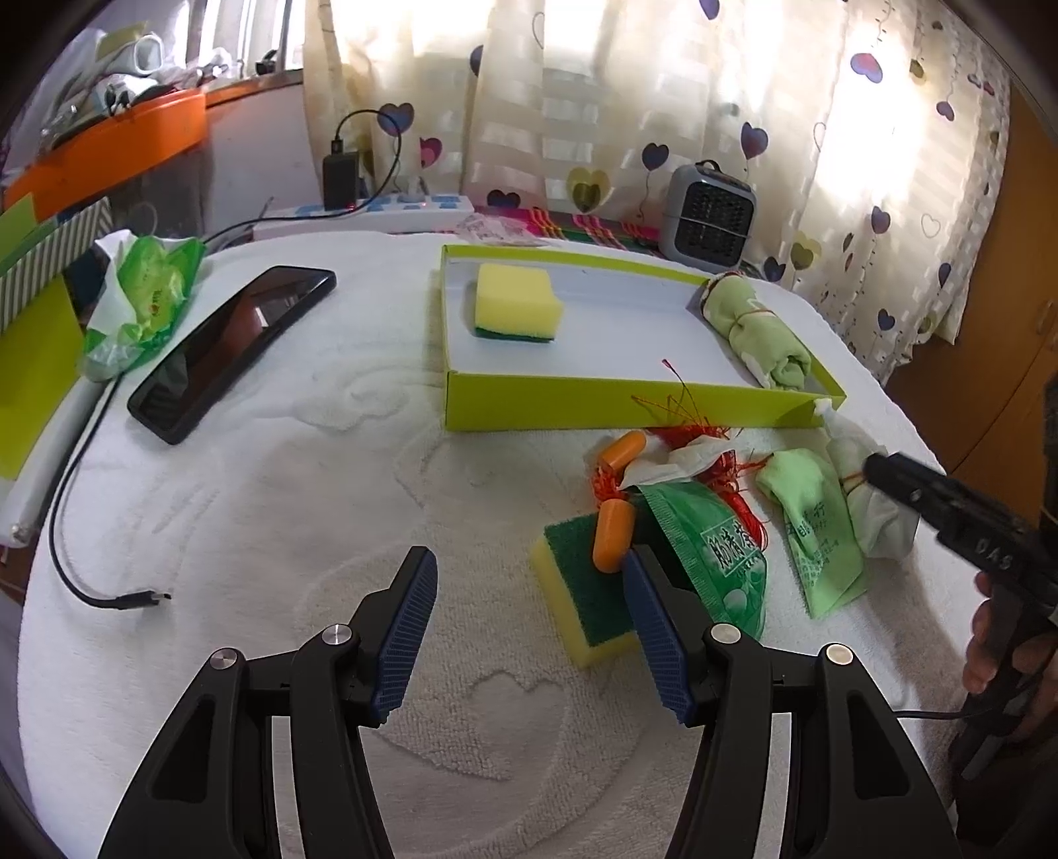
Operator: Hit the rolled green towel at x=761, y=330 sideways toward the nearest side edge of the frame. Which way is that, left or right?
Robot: right
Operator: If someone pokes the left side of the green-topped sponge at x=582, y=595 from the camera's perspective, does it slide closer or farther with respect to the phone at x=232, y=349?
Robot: farther
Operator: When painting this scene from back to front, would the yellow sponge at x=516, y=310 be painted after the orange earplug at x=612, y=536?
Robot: no
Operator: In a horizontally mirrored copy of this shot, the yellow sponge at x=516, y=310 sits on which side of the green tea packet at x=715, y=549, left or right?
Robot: right
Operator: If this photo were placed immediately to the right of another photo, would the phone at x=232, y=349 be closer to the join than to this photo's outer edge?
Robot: yes
